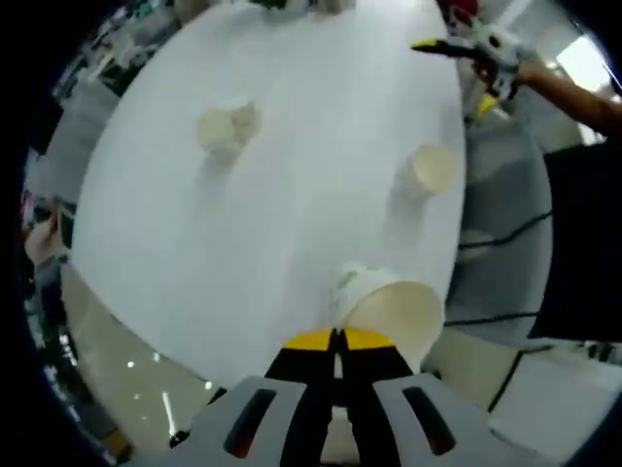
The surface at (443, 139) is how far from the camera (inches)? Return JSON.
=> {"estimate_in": 14.1}
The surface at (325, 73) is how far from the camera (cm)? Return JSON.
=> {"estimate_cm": 35.5}
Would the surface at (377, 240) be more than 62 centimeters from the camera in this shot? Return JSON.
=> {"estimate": false}
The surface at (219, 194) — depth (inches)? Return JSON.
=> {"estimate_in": 12.8}
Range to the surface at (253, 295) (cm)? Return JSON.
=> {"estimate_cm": 32.0}
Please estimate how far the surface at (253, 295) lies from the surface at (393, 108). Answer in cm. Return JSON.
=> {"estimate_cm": 44.9}
